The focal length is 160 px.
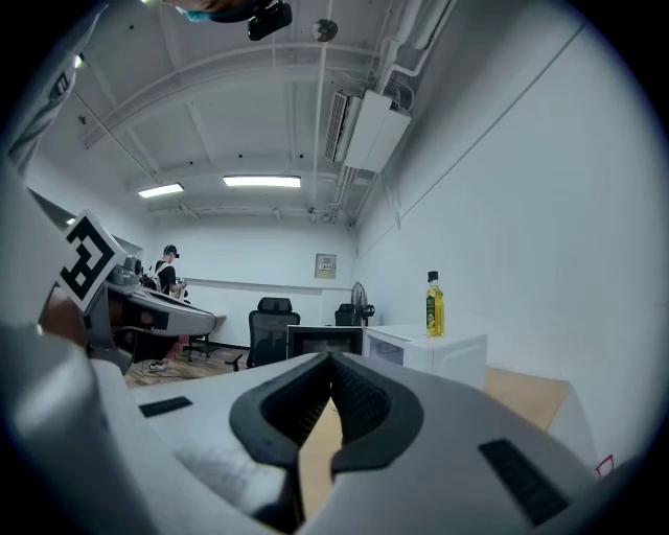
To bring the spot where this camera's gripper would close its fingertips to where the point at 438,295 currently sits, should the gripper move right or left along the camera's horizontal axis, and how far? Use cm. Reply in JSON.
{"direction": "right", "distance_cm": 33.2}

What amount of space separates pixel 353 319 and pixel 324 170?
2403mm

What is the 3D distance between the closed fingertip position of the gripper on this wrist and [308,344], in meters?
0.637

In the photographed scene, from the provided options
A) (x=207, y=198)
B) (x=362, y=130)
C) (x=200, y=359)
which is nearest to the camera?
(x=362, y=130)

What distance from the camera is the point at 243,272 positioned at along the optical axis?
10.309 feet

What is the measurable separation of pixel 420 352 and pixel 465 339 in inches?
6.52

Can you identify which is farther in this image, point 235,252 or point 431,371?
point 235,252

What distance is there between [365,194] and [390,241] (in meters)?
1.213

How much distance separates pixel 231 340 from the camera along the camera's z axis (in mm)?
2967

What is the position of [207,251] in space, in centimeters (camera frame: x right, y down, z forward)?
(-292.6, -51.7, 307.0)

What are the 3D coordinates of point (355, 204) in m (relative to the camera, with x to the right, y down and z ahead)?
(0.458, -1.437, 3.096)

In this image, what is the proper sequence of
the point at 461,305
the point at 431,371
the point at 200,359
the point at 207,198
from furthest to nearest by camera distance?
1. the point at 207,198
2. the point at 200,359
3. the point at 461,305
4. the point at 431,371

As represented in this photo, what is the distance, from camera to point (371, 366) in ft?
0.278

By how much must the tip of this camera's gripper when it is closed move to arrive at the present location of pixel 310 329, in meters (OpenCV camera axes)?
(-0.095, 0.199, 0.575)

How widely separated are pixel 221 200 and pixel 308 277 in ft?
8.714

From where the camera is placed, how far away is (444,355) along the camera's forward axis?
1.024 ft

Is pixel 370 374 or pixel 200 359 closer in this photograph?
pixel 370 374

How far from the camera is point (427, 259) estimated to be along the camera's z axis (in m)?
1.290

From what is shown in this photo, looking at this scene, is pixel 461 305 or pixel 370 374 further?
pixel 461 305

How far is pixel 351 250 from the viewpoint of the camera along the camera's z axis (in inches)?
138.86

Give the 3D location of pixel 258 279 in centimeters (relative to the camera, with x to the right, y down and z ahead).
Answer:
(-159.6, 12.8, 316.8)

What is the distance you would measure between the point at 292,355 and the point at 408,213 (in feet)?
5.697

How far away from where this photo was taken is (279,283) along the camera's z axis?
3214 millimetres

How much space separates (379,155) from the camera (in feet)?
5.320

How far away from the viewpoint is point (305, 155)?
2153 millimetres

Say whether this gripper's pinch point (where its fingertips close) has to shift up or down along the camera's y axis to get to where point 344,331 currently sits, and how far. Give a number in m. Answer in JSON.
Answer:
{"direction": "down", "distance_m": 0.212}

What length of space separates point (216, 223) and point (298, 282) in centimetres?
248.0
